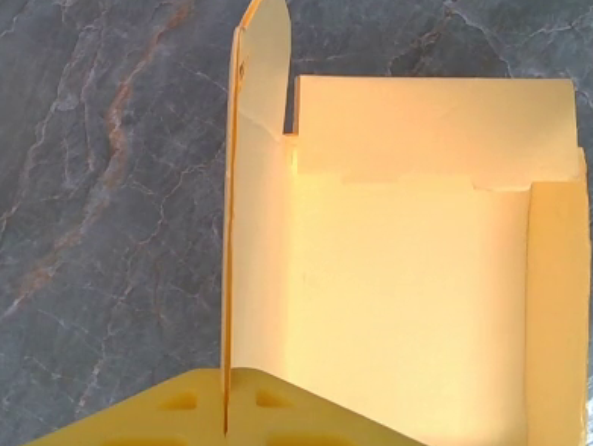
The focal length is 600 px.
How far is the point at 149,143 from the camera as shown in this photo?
0.859 feet

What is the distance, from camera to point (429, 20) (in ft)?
0.853

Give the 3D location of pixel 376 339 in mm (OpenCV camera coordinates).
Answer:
(33, 48, 259)

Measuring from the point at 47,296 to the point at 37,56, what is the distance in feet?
0.365

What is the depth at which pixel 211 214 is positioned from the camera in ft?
0.866

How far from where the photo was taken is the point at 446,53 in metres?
0.261

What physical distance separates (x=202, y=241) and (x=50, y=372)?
93mm

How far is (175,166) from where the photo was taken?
0.262 metres

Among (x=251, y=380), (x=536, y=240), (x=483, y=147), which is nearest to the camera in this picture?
(x=251, y=380)

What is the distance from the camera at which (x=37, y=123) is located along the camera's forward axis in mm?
261

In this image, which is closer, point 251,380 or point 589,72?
point 251,380

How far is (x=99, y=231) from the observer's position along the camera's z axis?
0.264m

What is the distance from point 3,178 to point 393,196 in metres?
0.176

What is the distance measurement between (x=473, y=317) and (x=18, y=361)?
202 millimetres

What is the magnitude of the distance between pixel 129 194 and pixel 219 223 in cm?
4.3

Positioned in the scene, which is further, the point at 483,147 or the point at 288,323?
the point at 288,323

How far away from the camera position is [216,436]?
0.073 metres

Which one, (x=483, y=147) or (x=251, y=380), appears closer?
(x=251, y=380)

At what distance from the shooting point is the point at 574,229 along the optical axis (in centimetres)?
22.8

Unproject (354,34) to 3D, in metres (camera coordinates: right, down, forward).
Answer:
(0.025, -0.082, 0.260)

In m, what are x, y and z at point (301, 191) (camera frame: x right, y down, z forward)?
(0.001, -0.013, 0.252)

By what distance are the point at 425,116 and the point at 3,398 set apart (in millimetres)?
223

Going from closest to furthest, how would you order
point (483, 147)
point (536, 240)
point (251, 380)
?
point (251, 380) < point (483, 147) < point (536, 240)
